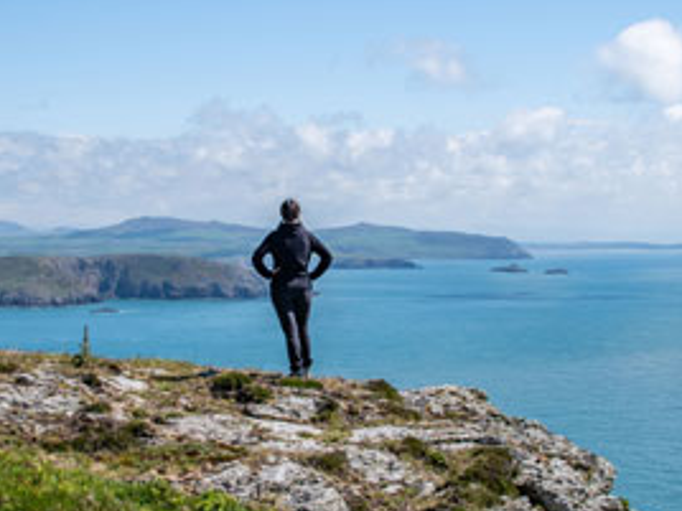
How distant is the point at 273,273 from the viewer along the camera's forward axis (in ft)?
82.7

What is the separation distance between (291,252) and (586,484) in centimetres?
909

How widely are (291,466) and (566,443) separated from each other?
724 cm

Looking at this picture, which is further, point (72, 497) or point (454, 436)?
point (454, 436)

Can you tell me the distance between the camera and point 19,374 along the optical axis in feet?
76.6

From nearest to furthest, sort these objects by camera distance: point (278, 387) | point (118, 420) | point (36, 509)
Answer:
point (36, 509), point (118, 420), point (278, 387)

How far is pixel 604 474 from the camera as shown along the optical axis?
20.3 meters

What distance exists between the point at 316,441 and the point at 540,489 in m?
4.29

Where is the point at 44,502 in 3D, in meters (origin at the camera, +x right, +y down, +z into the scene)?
(-4.03, 3.36, 13.79)

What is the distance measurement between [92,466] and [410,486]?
5348 mm

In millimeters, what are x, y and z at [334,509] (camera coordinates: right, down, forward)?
(-114, 3938, 15928)

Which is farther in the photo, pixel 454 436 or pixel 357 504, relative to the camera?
pixel 454 436

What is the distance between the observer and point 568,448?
21.6m

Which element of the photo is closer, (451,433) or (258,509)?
(258,509)

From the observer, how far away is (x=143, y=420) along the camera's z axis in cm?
2001

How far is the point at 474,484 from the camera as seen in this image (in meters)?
17.2

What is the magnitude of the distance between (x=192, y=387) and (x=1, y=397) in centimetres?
442

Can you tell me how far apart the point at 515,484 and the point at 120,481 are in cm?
670

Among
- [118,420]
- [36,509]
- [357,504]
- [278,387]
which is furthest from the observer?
[278,387]

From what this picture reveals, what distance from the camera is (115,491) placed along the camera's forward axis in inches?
589

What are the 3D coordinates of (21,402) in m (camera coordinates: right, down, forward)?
(-6.62, 3.06, 20.98)

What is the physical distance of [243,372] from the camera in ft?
85.4

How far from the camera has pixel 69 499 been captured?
13.9 m
